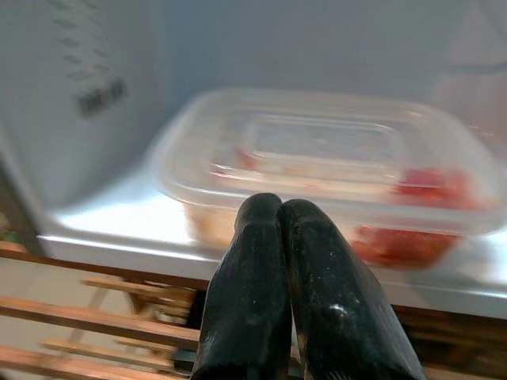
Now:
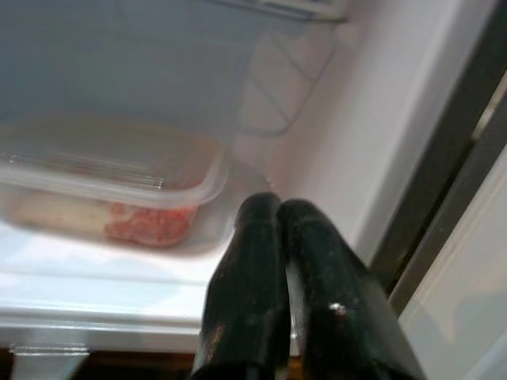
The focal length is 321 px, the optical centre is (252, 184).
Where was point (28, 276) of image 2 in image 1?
hidden
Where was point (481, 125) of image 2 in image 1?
out of view
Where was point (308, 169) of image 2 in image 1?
out of view
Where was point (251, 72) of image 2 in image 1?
out of view
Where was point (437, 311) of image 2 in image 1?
out of view
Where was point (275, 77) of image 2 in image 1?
out of view
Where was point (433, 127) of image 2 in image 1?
out of view
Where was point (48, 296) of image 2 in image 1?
hidden
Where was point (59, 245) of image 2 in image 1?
hidden
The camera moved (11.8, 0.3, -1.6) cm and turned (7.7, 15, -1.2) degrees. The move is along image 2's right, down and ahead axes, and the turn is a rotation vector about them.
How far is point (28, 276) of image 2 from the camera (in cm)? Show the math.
Same point in image 1: hidden, so can't triangulate
Estimated depth ~ 21.0 cm
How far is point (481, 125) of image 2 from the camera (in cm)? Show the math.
Same point in image 1: out of view, so can't triangulate
Estimated depth ~ 11.8 cm
